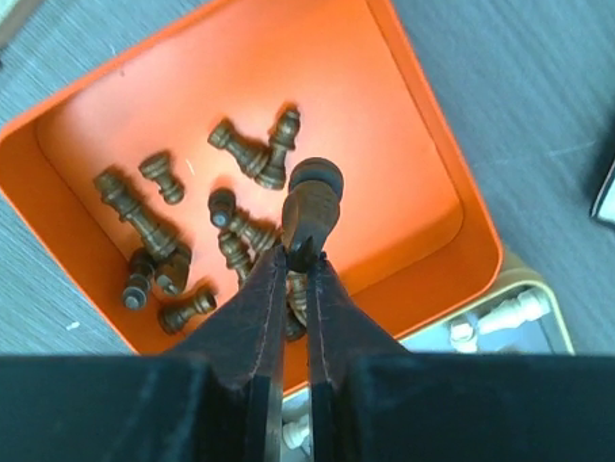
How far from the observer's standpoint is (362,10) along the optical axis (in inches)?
10.20

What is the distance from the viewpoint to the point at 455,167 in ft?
0.869

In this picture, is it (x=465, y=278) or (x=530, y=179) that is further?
(x=530, y=179)

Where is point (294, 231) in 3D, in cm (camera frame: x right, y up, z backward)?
(-0.3, 0.0, -13.3)

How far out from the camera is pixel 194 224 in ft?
0.976

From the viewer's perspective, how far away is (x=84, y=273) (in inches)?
9.92

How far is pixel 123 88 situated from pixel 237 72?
58mm

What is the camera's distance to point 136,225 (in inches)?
11.09

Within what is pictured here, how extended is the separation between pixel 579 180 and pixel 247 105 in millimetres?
201

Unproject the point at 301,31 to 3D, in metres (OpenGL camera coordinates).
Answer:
(-0.003, 0.100, -0.260)

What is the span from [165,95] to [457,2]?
0.157 metres

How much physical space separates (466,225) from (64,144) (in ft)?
0.740

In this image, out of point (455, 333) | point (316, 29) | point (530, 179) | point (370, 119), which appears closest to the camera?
point (316, 29)

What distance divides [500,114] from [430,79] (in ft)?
0.153

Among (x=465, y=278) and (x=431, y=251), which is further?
(x=431, y=251)

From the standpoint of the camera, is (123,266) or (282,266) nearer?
(282,266)

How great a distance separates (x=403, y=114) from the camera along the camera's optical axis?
284 mm

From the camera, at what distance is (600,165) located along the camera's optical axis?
311mm

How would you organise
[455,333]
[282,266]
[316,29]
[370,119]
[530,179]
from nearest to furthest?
1. [282,266]
2. [316,29]
3. [370,119]
4. [530,179]
5. [455,333]

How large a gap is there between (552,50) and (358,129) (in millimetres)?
113

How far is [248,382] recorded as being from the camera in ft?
0.224

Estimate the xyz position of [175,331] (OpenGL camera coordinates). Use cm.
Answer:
(-7.6, -5.7, -30.7)

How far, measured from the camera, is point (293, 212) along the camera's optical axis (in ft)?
0.466
